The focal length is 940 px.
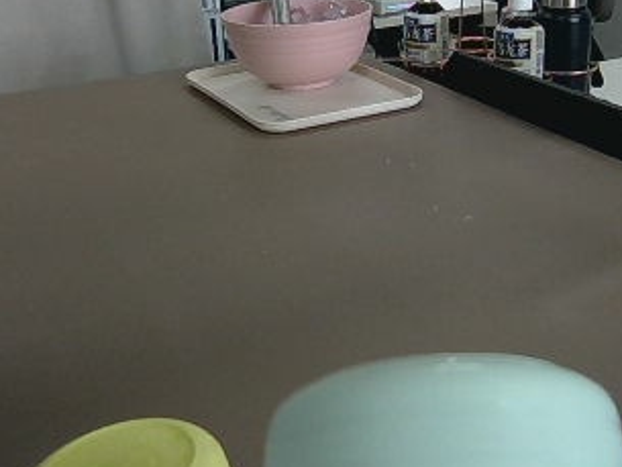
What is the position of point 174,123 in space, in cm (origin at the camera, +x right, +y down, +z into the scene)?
(-16.1, -13.1, 112.1)

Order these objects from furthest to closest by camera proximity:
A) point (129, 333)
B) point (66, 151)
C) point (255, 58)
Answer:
1. point (255, 58)
2. point (66, 151)
3. point (129, 333)

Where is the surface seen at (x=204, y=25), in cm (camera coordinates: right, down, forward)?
(-22.4, -43.9, 197.7)

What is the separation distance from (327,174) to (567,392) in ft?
2.594

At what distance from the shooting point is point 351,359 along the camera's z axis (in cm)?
61.3

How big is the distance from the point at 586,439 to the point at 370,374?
0.033 meters

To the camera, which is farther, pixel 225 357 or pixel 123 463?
pixel 225 357

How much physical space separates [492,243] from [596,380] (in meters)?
0.204

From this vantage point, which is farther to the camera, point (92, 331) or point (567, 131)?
point (567, 131)

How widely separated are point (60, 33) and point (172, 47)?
0.728 feet

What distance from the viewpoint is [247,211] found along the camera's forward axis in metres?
0.852

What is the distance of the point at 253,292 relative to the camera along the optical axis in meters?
0.710

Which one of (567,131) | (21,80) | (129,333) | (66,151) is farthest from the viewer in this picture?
(21,80)

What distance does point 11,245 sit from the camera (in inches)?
32.35

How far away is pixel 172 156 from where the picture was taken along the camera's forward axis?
101.0 centimetres

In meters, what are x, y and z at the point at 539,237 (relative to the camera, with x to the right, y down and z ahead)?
(0.185, 0.004, 0.758)

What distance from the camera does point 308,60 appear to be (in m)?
1.167

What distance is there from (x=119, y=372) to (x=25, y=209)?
1.070 feet

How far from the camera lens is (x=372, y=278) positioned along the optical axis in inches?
28.20

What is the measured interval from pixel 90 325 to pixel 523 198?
0.389m

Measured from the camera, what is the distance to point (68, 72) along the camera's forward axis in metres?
1.898

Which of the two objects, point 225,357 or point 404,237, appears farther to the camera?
point 404,237

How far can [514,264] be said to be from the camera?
719 millimetres
